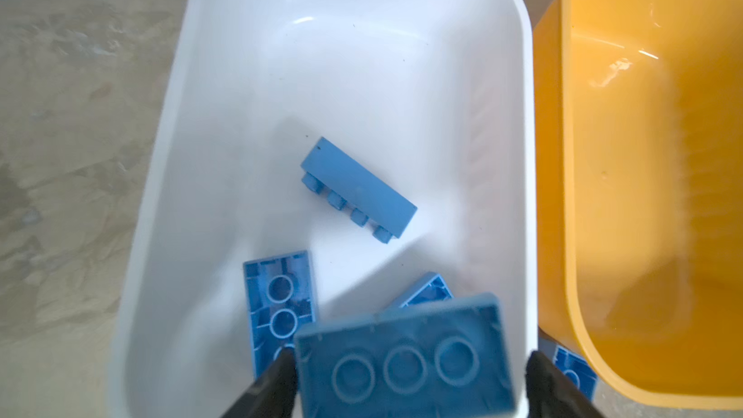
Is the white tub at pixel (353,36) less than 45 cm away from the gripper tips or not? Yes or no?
Yes
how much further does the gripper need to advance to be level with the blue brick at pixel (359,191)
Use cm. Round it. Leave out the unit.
8
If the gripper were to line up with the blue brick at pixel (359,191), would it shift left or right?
left
